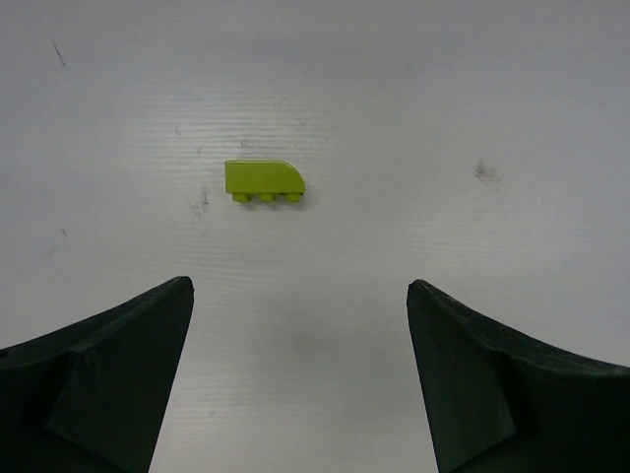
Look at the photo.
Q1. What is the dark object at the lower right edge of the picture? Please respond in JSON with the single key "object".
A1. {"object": "gripper finger"}

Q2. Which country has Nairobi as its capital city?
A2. Kenya

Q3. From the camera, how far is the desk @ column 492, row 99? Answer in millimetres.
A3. approximately 262 mm

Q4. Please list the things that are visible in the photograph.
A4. A toy brick, two gripper fingers, a pale surface

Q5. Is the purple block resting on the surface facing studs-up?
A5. The block is green, with studs facing down.

